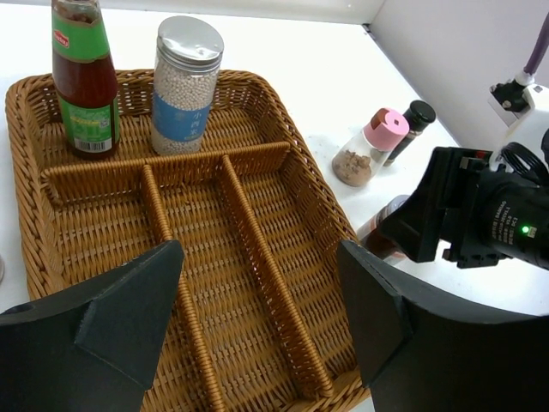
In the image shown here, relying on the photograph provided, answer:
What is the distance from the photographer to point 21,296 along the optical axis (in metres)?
0.287

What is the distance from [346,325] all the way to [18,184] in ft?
1.104

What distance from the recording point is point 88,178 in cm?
31.1

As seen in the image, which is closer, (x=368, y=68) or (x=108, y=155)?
(x=108, y=155)

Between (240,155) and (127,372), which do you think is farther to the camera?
(240,155)

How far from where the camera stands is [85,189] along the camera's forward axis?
1.055 feet

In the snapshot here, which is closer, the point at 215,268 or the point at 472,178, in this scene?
the point at 472,178

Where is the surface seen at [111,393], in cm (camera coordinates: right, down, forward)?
(-4.0, 4.7, 8.5)

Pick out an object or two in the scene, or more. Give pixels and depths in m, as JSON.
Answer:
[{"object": "pink-capped bottle", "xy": [369, 153], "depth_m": 0.439}]

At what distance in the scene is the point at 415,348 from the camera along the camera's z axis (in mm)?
70

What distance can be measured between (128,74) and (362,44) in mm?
543

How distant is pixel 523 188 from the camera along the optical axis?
24.8 centimetres

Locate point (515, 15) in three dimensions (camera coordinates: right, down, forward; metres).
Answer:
(0.425, -0.336, 0.570)

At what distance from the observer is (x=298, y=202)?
417 mm

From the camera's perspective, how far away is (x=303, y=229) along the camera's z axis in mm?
409

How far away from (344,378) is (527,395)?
0.292 m

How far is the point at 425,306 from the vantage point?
7.2 centimetres

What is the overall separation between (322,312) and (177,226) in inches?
7.12
